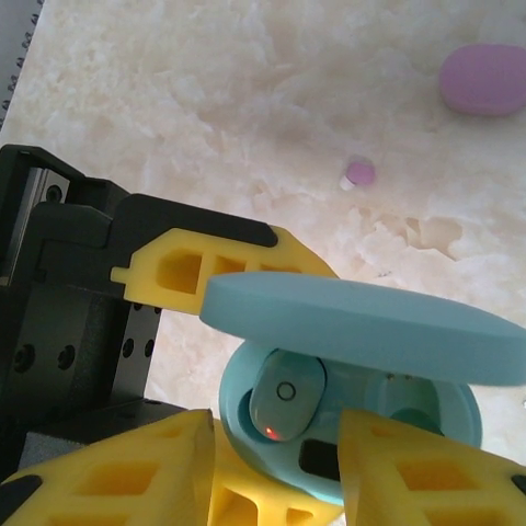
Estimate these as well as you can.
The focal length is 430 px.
If I poke the pink earbud at pixel (359, 172) on its right side, will it slide toward the centre of the photo?
Answer:
yes
If one sentence says the closed pink case at pixel (488, 78) is not left of centre and another says the closed pink case at pixel (488, 78) is not right of centre, which sentence is wrong, the first or the second?
Answer:
the second
Going to the pink earbud at pixel (359, 172) and then back again, does the gripper move rightward first, in the camera's view?
Answer:
yes
If you were aiming the camera, would you swing it right or left to put the closed pink case at pixel (488, 78) dead centre?
Answer:
right
